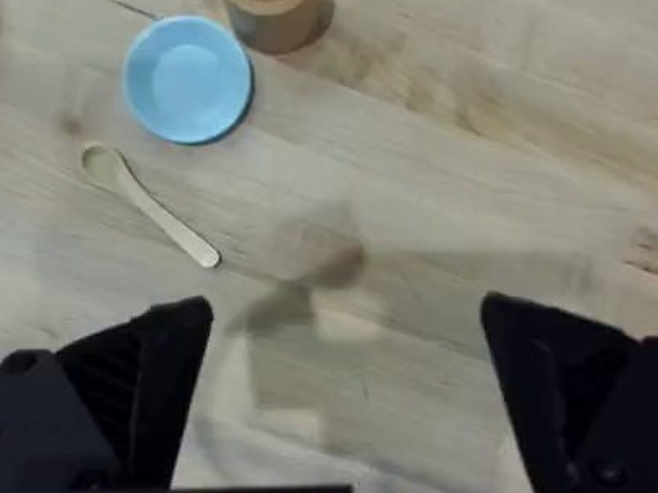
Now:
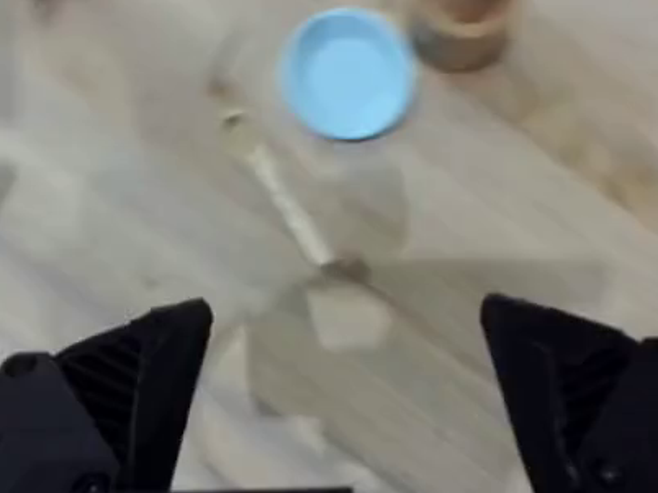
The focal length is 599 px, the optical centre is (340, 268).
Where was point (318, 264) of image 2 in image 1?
[210, 266]
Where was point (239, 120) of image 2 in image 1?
[95, 151]
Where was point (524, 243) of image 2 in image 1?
[396, 191]
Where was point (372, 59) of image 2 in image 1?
[206, 60]
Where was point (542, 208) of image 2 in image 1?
[403, 155]
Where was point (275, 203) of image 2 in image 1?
[154, 219]
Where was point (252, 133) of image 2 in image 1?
[111, 160]
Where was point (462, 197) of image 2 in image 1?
[326, 165]
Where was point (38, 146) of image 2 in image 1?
out of view
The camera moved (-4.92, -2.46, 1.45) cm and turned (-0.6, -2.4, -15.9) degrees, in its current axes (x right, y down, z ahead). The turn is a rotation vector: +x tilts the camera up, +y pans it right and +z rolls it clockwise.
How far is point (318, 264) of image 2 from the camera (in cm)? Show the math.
Match in image 1: (210, 266)
Lens distortion: small
With the camera's turn undone = (210, 266) rotated by (0.6, 2.4, 15.9) degrees = (242, 228)
Parallax in x = 242 − 318 = -76 px
Pixels from centre = 242 − 340 = -98 px
Depth = (focal length × move right − pixels from centre × move ahead) ÷ parallax = (599 × (-4.92) − (-98) × 1.45) ÷ (-76) = (-2947.08 − (-142.1)) ÷ (-76) = -2804.98 ÷ (-76) = 36.9 cm
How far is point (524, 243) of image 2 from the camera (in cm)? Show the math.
Match in image 1: (396, 191)
Lens distortion: small
With the camera's turn undone = (396, 191) rotated by (0.6, 2.4, 15.9) degrees = (441, 206)
Parallax in x = 441 − 524 = -83 px
Pixels from centre = 441 − 340 = 101 px
Depth = (focal length × move right − pixels from centre × move ahead) ÷ parallax = (599 × (-4.92) − 101 × 1.45) ÷ (-83) = (-2947.08 − 146.45) ÷ (-83) = -3093.53 ÷ (-83) = 37.3 cm
